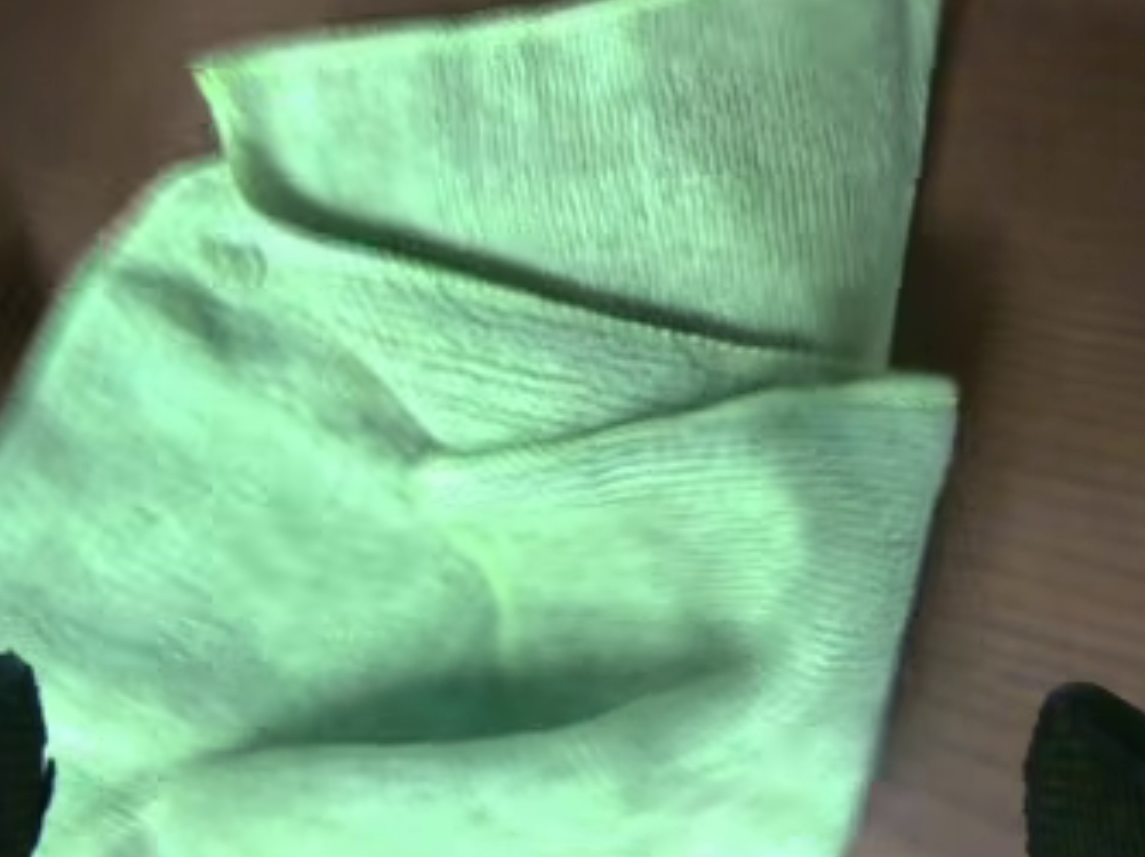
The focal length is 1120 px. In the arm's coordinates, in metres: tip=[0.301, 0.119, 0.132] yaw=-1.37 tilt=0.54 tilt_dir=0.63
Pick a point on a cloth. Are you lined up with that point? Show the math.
Cloth: pixel (430, 522)
Spot straight below the gripper: (694, 563)
Error right in the picture ~ -0.058 m
Error up in the picture ~ 0.007 m
Picture right, in the arm's axes = (cos(yaw), sin(yaw)) = (cos(-1.37), sin(-1.37)) = (0.199, -0.980)
Picture up, in the arm's axes = (-sin(yaw), cos(yaw)) = (0.980, 0.199)
Move = error right * picture right + error up * picture up = -0.058 * (0.199, -0.980) + 0.007 * (0.980, 0.199) = (-0.005, 0.058) m
New position = tip + move = (0.301, 0.119) + (-0.005, 0.058) = (0.296, 0.177) m
Length of the move = sqrt((-0.005)**2 + 0.058**2) = 0.058 m
Lined up (within 0.02 m)? 0.058 >= 0.02, so no
